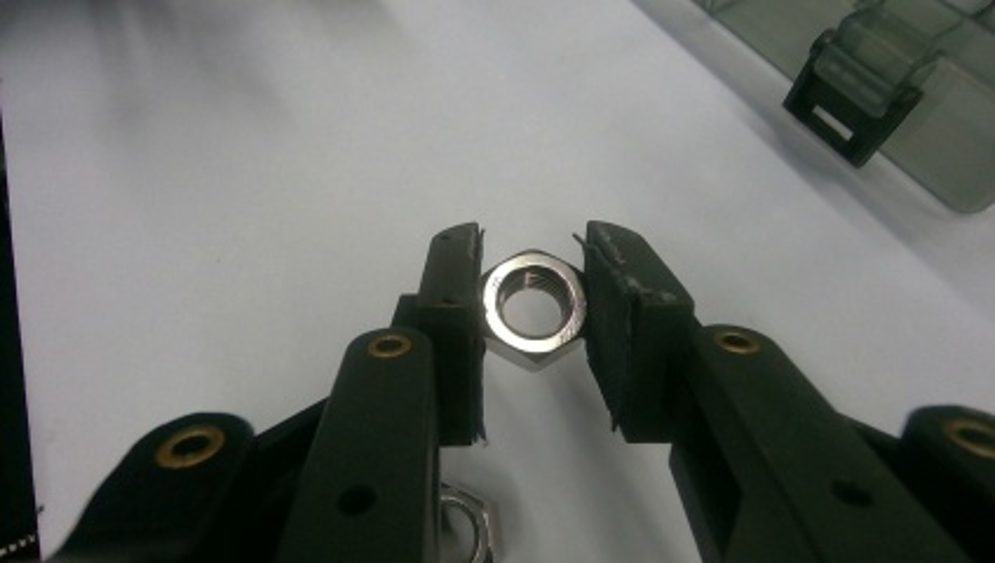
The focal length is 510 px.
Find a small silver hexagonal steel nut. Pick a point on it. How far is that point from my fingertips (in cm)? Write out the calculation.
Where the fingertips would meet: pixel (537, 311), depth ≈ 11.2 cm
Small silver hexagonal steel nut: pixel (533, 270), depth ≈ 9.8 cm
Ahead = object depth - fingertip depth = 9.8 - 11.2 = -1.4 cm
Right of the fingertips ≈ -0.2 cm
Down from the fingertips ≈ -0.8 cm
Total distance = √(ahead² + right² + down²) = √((-1.4)² + (-0.2)² + (-0.8)²) = 1.6 cm
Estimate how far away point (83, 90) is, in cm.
21.1
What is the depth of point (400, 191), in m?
0.160
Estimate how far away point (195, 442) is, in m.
0.059
